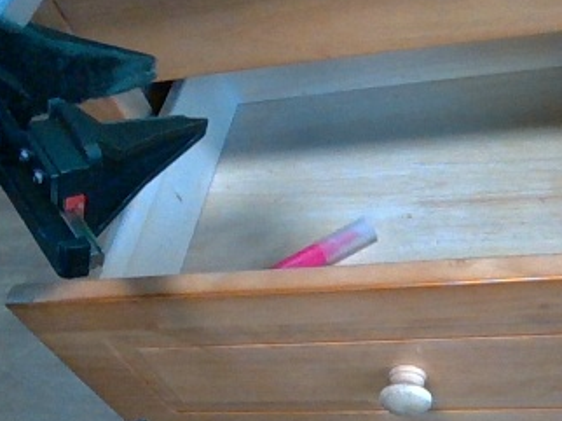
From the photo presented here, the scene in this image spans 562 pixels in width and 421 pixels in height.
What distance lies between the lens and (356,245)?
1.454ft

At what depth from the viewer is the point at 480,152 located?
1.535 ft

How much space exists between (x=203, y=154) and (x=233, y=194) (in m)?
0.037

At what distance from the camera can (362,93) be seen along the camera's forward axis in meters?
0.550

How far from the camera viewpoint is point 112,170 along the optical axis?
0.935 ft

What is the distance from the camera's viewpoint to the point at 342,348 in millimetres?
318

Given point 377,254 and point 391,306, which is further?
point 377,254

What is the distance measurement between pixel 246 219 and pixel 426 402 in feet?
0.708

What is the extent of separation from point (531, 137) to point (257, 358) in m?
0.252

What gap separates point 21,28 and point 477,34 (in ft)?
0.732

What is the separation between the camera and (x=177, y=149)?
31.9cm

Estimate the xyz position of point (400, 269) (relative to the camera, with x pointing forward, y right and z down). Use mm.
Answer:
(282, 49, 24)

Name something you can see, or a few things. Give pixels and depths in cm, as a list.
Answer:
- round wooden knob (407,395): 30.9 cm
- drawer (508,369): 30.7 cm
- marker (320,248): 44.4 cm

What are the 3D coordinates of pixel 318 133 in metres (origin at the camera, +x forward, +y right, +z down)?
(0.533, 0.029, -0.057)

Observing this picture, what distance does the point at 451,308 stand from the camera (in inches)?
11.07

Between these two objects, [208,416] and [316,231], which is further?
[316,231]

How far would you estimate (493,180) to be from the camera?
44.8cm

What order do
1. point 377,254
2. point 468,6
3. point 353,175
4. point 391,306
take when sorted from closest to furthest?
point 391,306 < point 468,6 < point 377,254 < point 353,175
